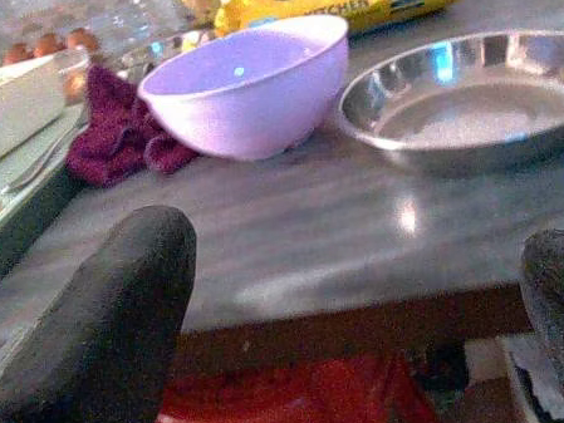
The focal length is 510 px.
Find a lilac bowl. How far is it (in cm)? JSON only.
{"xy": [244, 96], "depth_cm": 27.6}
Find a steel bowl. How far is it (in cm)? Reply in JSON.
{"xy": [479, 102], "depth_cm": 30.2}
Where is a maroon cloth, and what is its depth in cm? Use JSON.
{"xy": [124, 139], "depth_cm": 37.7}
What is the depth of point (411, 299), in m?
0.22
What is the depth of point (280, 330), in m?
0.23
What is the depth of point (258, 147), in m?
0.31
